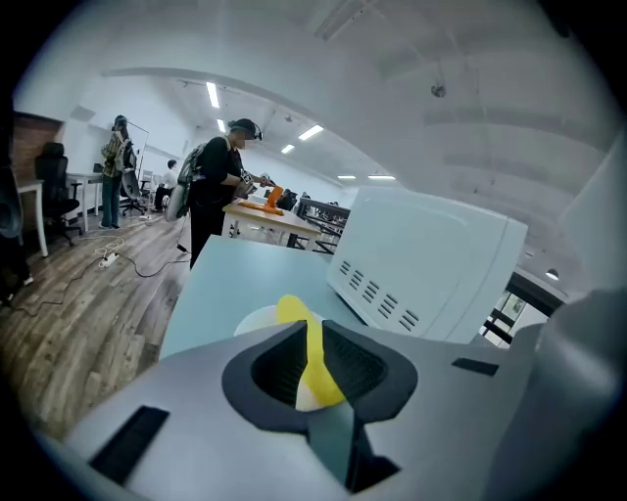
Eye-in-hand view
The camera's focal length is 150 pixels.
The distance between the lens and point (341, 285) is 0.312 m.
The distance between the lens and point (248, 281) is 0.283 m.
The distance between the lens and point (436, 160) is 2.644 m.
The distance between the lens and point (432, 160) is 2.637 m.
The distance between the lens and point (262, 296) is 0.257 m.
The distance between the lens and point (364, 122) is 1.836 m.
